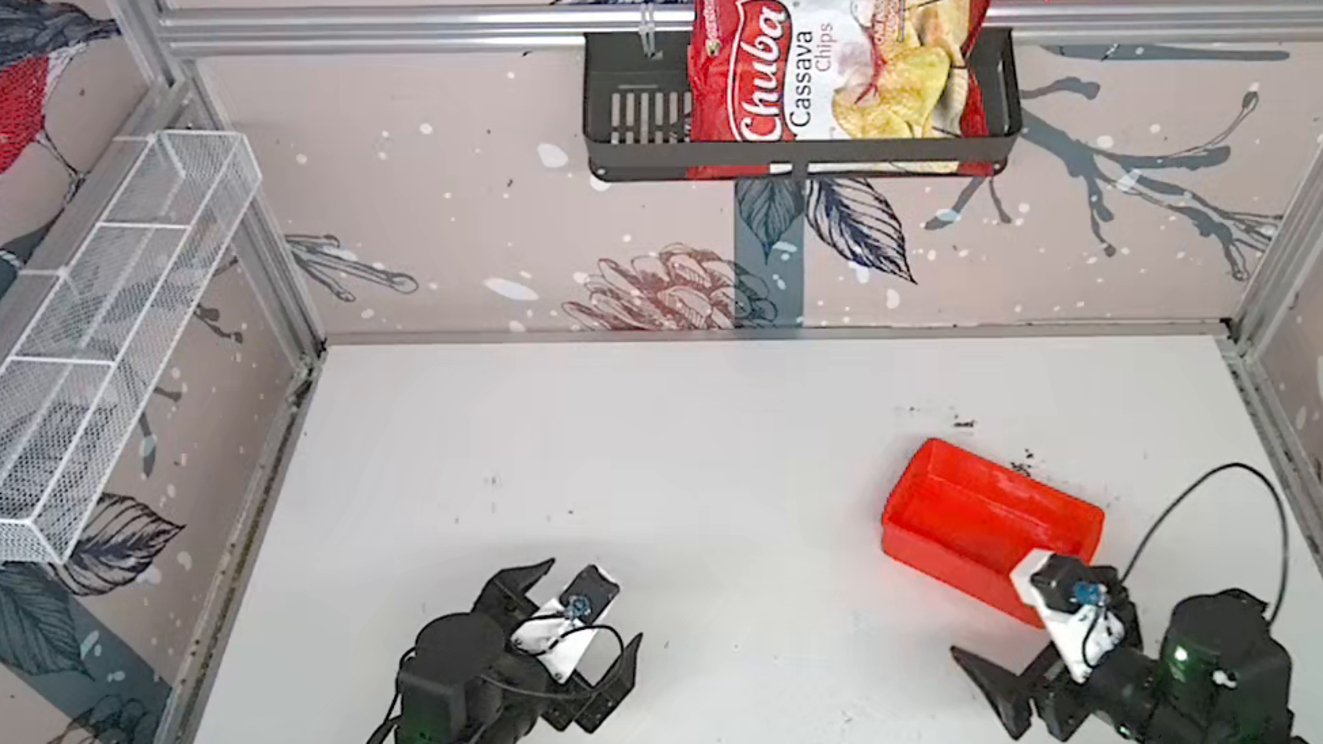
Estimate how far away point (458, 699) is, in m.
0.632
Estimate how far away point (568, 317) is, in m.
1.261
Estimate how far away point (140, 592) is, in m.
0.942
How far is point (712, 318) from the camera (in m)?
1.262
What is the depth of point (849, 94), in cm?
89.3
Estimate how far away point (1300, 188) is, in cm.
110.9
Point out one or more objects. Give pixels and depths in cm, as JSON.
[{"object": "red cassava chips bag", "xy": [773, 59], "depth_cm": 89.2}, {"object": "white wire mesh shelf", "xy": [16, 471], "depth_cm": 71.3}]
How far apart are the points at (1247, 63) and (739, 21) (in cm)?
53.6
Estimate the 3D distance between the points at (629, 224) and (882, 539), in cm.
47.2
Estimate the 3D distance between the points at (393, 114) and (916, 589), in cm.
73.9
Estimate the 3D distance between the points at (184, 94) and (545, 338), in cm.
47.2
